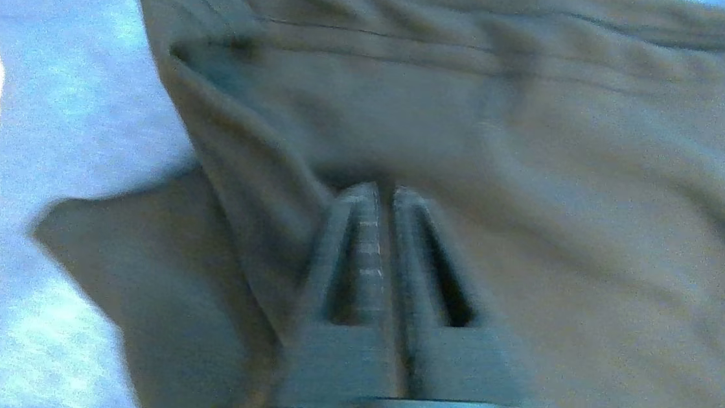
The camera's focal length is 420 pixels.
the surface at (714, 120) camera depth (metres): 0.22
the surface at (578, 123) camera depth (metres): 0.20
the surface at (321, 120) camera depth (metres): 0.17
the surface at (579, 38) camera depth (metres): 0.20
the surface at (424, 30) camera depth (metres): 0.18
the surface at (606, 40) camera depth (metres): 0.20
